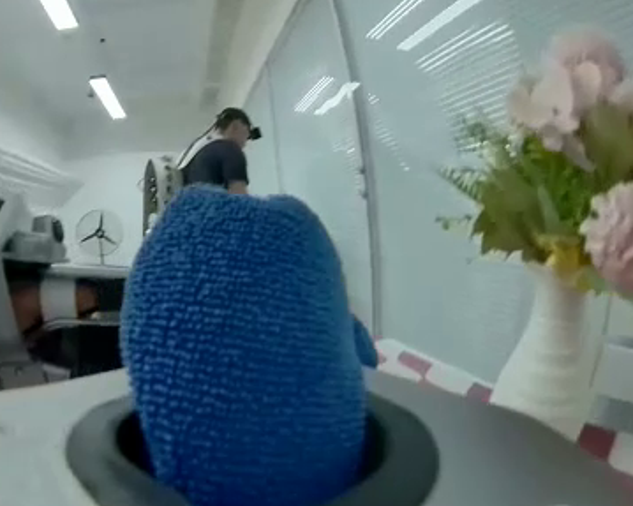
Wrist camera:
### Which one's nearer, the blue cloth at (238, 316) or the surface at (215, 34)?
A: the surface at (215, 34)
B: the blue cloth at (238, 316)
B

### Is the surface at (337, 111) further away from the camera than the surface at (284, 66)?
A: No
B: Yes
A

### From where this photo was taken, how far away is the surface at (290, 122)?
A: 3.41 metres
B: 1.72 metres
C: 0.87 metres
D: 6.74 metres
B

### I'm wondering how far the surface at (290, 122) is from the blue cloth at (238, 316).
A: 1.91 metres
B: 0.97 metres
A

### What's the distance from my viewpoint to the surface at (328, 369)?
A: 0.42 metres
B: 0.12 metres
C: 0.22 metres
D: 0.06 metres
D

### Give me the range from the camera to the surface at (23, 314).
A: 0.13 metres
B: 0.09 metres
B

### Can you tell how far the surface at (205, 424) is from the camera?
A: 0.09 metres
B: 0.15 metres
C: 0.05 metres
C

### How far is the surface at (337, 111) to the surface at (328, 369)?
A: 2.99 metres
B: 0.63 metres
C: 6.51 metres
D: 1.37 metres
D

